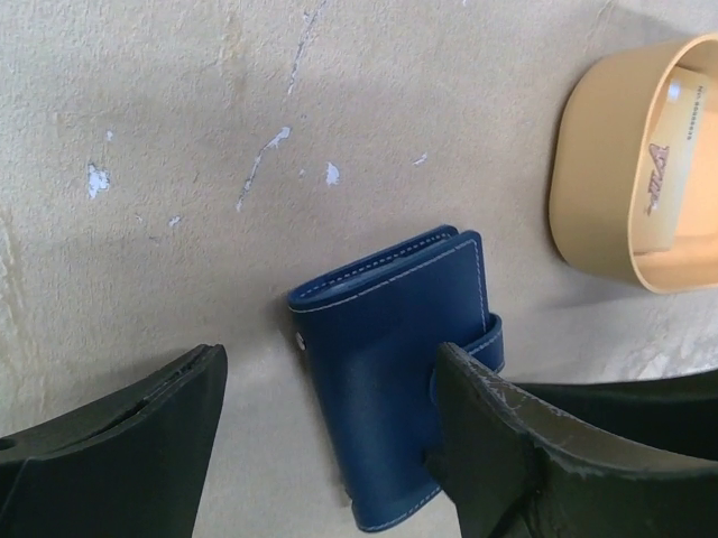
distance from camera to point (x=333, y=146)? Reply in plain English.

The z-distance from the camera to point (x=333, y=146) is 16.1cm.

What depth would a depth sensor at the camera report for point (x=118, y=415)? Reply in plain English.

The photo places point (x=118, y=415) at a depth of 8.6cm.

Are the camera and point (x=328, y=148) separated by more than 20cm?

Nope.

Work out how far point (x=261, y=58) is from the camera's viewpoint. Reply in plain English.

The estimated depth of point (x=261, y=58) from the camera is 14.3cm.

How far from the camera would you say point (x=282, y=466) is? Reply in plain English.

From the lens, point (x=282, y=466) is about 17.9cm away.

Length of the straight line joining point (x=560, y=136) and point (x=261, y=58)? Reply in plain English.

The real-world distance between point (x=560, y=136) and point (x=261, y=58) is approximately 13.0cm.

